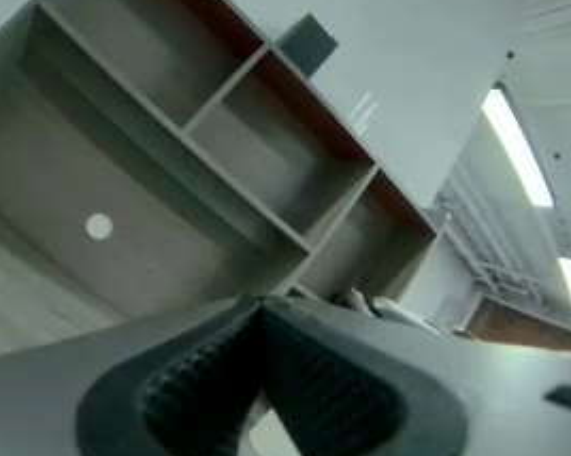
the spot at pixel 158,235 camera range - 0.602 metres
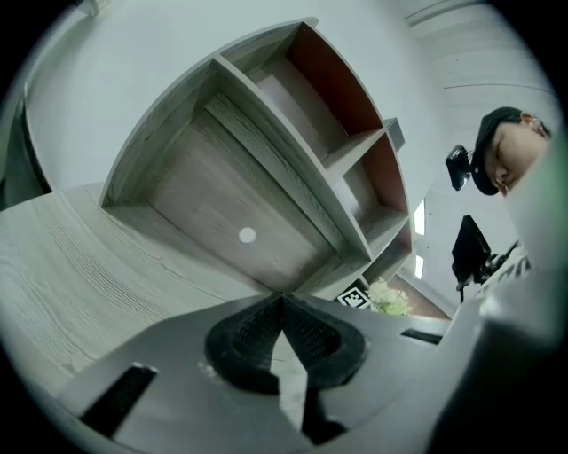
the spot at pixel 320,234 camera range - 0.443 metres
